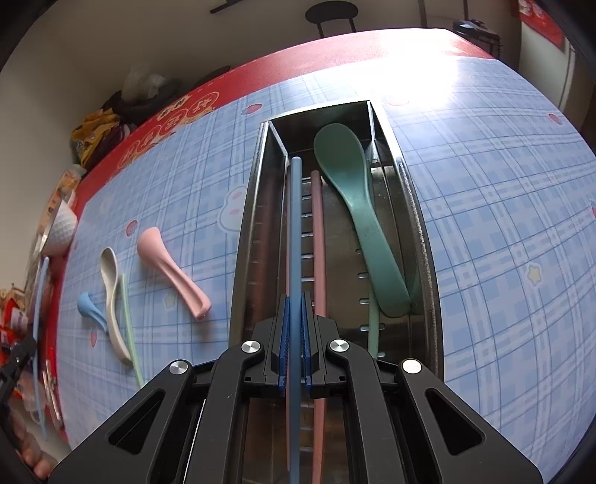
farther one between the spot at (285, 248) and the green chopstick at (373, 328):
spot at (285, 248)
the green spoon at (350, 201) depth value (centimetres):
14
nearer of the steel utensil box at (253, 209) and the spot at (241, 324):
spot at (241, 324)
nearer of the spot at (207, 264) and the spot at (447, 213):
spot at (447, 213)
Euclidean the spot at (241, 324)–the green chopstick at (373, 328) (centimetres):
7
the spot at (429, 304) camera distance (centimetres):
8
camera depth of the spot at (216, 100) (centimetres):
33
depth at the spot at (165, 239) (centimetres):
21
